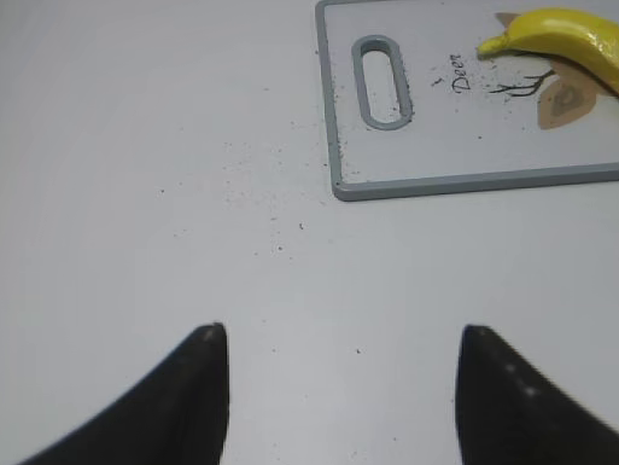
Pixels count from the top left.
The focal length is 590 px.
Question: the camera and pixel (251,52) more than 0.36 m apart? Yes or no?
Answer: Yes.

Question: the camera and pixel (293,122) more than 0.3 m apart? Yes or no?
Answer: Yes.

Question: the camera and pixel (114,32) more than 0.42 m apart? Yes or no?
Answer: Yes.

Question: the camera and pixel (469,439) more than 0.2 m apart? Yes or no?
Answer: No.

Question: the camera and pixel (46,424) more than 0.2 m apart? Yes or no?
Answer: Yes.

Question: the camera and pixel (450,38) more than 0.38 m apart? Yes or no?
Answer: Yes.

